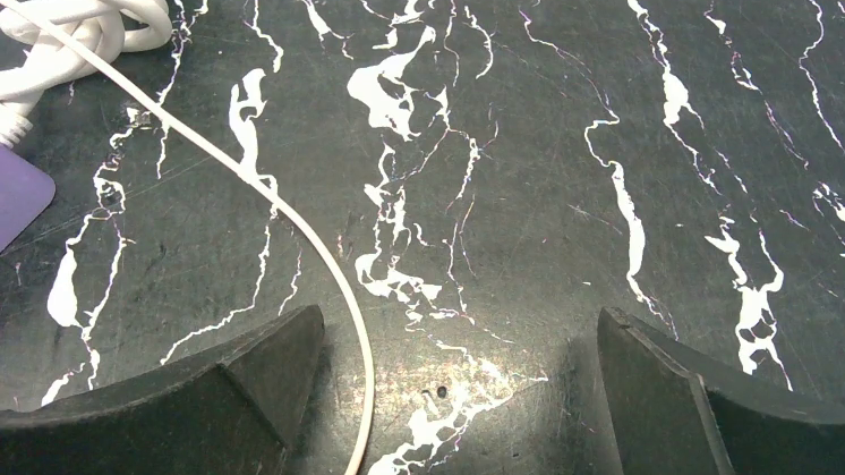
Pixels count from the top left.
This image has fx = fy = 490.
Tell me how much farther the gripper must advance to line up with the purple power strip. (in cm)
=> roughly 4.1 centimetres
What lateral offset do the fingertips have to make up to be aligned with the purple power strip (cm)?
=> 14.1 centimetres left
